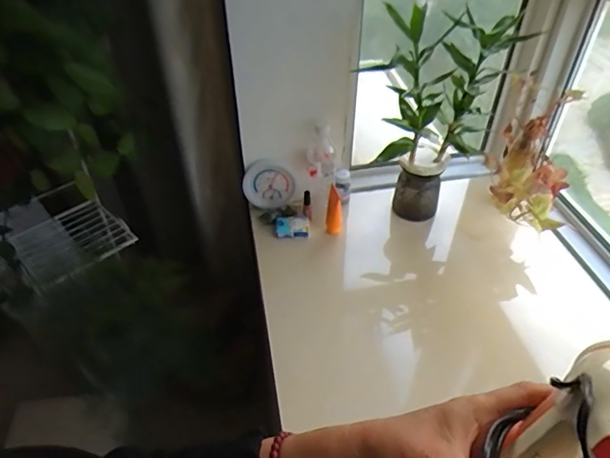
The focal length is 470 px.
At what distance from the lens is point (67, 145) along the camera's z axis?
3.071 ft

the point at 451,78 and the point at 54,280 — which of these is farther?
the point at 54,280

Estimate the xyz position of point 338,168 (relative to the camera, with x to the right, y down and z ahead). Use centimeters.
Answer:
(8.0, -14.3, 111.0)

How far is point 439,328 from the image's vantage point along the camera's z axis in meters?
1.331

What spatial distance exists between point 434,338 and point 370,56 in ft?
2.576

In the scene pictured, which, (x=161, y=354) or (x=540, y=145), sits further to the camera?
(x=161, y=354)

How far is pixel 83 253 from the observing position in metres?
1.146

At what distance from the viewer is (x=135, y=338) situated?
1119 millimetres

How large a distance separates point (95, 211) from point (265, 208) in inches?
17.54

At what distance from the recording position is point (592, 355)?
27.0cm

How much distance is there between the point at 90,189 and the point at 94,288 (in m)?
0.252

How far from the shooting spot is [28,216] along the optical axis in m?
1.157

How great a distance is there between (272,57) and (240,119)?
156 mm

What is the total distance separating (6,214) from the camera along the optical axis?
1110mm

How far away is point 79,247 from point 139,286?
261mm

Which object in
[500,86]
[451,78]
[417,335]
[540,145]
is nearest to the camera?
[451,78]

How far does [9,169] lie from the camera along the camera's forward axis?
103.6 cm

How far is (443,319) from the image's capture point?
132.3cm

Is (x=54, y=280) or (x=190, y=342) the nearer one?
(x=54, y=280)

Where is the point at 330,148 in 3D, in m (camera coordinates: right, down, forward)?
(0.055, -0.173, 1.012)

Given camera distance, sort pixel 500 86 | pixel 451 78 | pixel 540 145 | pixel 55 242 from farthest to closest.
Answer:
pixel 55 242
pixel 500 86
pixel 540 145
pixel 451 78

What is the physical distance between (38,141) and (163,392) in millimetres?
713

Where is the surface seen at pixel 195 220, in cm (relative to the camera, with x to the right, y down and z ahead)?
(-32.9, -2.6, 140.9)
